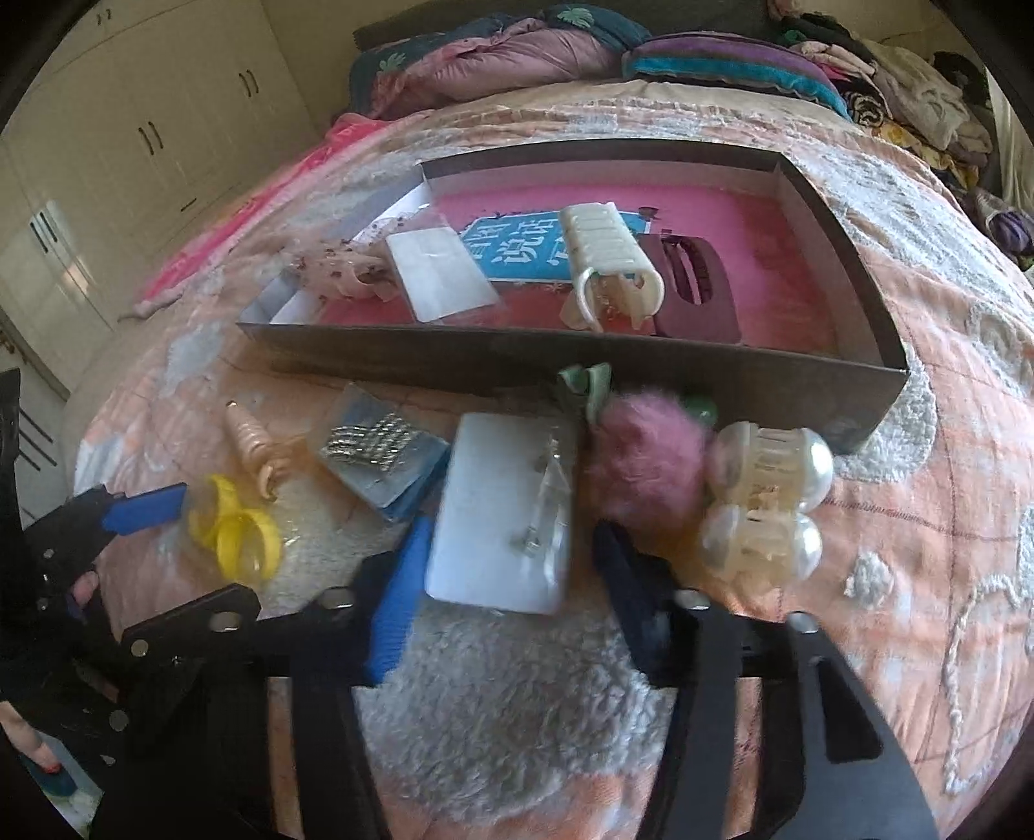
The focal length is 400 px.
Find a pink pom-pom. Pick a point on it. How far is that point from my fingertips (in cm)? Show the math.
Where the fingertips would meet: pixel (517, 533), depth ≈ 12.9 cm
Pink pom-pom: pixel (647, 453), depth ≈ 9.3 cm
Forward = object depth − fingertip depth = 9.3 − 12.9 = -3.6 cm
Right of the fingertips ≈ 3.1 cm
Down from the fingertips ≈ -2.9 cm
Straight-line distance = √(forward² + right² + down²) = √((-3.6)² + 3.1² + (-2.9)²) = 5.6 cm
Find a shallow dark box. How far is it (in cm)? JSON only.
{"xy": [838, 398], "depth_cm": 8.7}
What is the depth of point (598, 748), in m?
0.078
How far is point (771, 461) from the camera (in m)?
0.083
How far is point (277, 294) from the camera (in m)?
0.206
